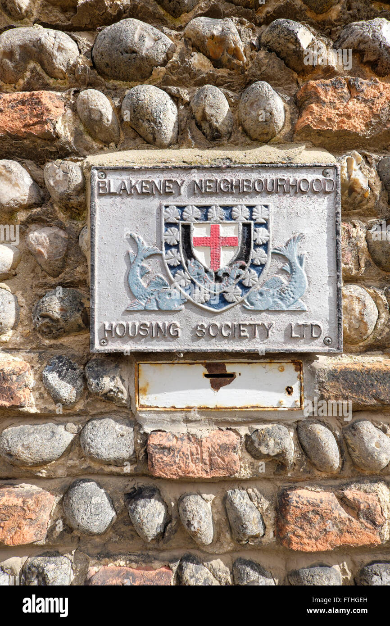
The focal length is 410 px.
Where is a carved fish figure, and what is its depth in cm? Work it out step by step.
Location: (155, 285)
Edge pixels: (129, 233), (161, 310)
Apparent span = √((161 - 129)² + (310 - 233)²) = 83 px
Actual span ≈ 10.2 cm
Distance = focal length × actual span / apparent span = 410 × 10.2 / 83 = 50.4 cm
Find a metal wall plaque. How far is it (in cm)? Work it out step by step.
Location: (216, 258)
Edge pixels: (92, 258), (338, 258)
Apparent span = 338 - 92 = 246 px
Actual span ≈ 30.5 cm
Distance = focal length × actual span / apparent span = 410 × 30.5 / 246 = 50.8 cm
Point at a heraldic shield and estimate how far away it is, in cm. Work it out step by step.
Location: (216, 251)
Edge pixels: (165, 263), (270, 237)
Apparent span = √((270 - 165)² + (263 - 237)²) = 108 px
Actual span ≈ 13.4 cm
Distance = focal length × actual span / apparent span = 410 × 13.4 / 108 = 50.9 cm
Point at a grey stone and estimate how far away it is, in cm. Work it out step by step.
Location: (131, 50)
Edge pixels: (92, 54), (174, 45)
Apparent span = √((174 - 92)² + (54 - 45)²) = 82 px
Actual span ≈ 10.7 cm
Distance = focal length × actual span / apparent span = 410 × 10.7 / 82 = 53.5 cm
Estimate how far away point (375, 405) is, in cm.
51.6
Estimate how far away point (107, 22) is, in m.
0.545
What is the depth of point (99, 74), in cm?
54.3
